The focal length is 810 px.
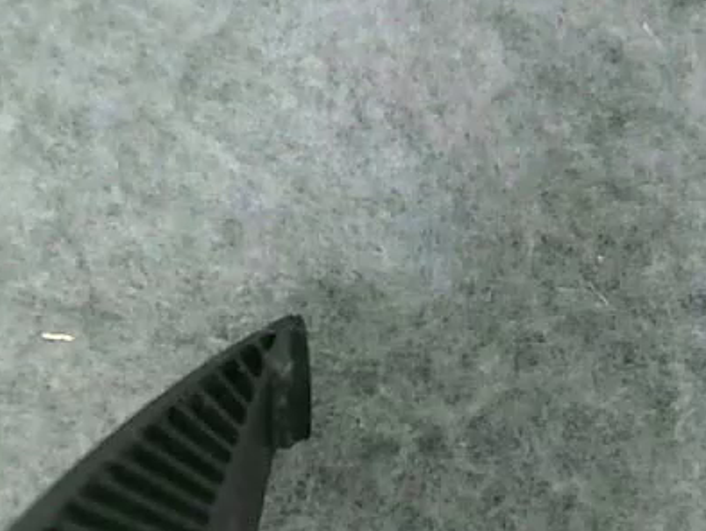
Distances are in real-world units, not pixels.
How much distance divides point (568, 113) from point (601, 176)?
0.044ft

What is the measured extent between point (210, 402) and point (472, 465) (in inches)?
2.23

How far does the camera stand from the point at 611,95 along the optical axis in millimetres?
154

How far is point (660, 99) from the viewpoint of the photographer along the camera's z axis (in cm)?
15.6

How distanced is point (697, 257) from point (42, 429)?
12.1cm

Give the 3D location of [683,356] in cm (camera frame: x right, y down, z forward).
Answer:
(6.2, 1.7, 15.2)

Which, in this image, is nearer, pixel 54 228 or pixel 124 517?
pixel 124 517

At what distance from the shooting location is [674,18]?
0.518 ft

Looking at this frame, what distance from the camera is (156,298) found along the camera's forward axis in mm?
134

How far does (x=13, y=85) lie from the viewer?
0.431 ft

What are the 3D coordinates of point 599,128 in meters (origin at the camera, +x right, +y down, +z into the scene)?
(0.047, -0.026, 0.152)

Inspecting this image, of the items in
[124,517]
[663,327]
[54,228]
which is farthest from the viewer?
[663,327]

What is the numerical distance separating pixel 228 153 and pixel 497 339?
0.189 ft

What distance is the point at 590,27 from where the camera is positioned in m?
0.15

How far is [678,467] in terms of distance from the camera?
0.493 feet

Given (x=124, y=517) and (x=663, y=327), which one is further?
(x=663, y=327)

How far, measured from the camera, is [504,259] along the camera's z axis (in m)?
0.15

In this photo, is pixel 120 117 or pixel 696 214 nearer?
pixel 120 117

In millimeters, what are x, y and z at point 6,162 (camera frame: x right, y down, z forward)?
(-55, -17, 131)

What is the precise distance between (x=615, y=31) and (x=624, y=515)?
9.1 centimetres

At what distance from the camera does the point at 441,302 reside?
0.14m

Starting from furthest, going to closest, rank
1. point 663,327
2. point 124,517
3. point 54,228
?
1. point 663,327
2. point 54,228
3. point 124,517

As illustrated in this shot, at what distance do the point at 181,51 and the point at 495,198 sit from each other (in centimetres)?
6.1
